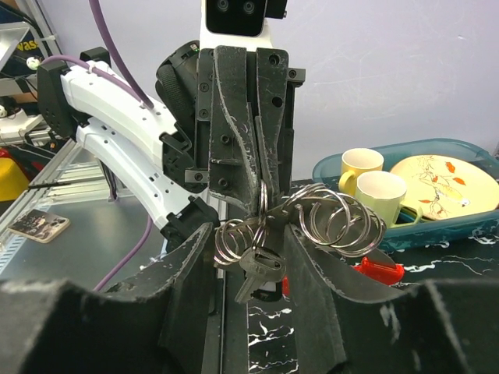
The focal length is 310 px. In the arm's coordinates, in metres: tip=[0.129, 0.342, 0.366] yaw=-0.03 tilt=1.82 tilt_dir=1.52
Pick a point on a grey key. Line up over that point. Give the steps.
Grey key: at (263, 266)
Spot straight below the gripper: (248, 230)
Error right in the image: about 0.006 m
Error up in the image: about -0.014 m
Image right, in the arm's axes = (cos(yaw), sin(yaw)) = (cos(-0.03), sin(-0.03)) = (1.000, -0.030)
Image up, in the arm's axes = (-sin(yaw), cos(yaw)) = (0.030, 1.000)
Move = error right * image right + error up * image up = 0.006 * (1.000, -0.030) + (-0.014) * (0.030, 1.000) = (0.006, -0.014) m
Target = tip + move = (0.129, 0.342) + (0.006, -0.014) = (0.135, 0.328) m
Length of the move = sqrt(0.006^2 + (-0.014)^2) = 0.015 m
Lined up already (within 0.02 m)? 0.015 < 0.02, so yes
